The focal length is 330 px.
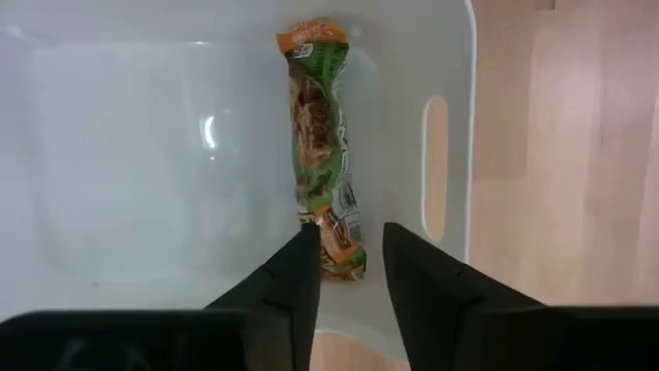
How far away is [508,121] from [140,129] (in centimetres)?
20.5

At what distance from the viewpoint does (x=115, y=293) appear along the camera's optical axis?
184 millimetres

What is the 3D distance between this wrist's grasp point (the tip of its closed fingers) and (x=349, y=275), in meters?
0.071

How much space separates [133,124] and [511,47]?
211 mm

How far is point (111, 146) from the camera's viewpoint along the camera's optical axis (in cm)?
17.0

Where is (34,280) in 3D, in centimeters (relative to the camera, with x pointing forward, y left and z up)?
(17.3, 15.3, -5.1)

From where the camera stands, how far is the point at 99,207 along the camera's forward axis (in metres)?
0.176

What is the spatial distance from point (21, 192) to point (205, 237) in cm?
8.8

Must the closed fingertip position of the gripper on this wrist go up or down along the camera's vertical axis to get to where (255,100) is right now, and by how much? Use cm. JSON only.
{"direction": "up", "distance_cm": 6.2}

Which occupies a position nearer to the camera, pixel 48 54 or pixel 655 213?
pixel 48 54

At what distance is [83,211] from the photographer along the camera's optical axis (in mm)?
176

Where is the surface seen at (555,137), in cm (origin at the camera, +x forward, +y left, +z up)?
(20.5, -14.1, 2.8)

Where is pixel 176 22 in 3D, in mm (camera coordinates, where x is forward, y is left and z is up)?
(164, 74, 79)

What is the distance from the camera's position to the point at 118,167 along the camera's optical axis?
0.567ft

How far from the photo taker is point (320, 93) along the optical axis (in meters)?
0.146

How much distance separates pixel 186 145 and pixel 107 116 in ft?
0.132

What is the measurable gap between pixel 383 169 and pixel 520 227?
0.101 meters

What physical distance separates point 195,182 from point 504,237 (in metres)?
0.188

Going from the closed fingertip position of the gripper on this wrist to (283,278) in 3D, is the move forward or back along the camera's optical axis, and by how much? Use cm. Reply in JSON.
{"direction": "back", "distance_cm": 4.1}

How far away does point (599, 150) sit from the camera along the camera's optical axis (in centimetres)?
21.1

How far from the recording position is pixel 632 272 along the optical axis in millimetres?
230

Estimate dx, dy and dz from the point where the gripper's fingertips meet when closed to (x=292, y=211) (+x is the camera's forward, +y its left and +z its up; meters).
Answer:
(0.078, 0.029, 0.003)

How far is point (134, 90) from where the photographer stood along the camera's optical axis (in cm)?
16.7

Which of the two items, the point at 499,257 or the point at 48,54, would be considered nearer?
the point at 48,54

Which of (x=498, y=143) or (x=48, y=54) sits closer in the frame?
(x=48, y=54)
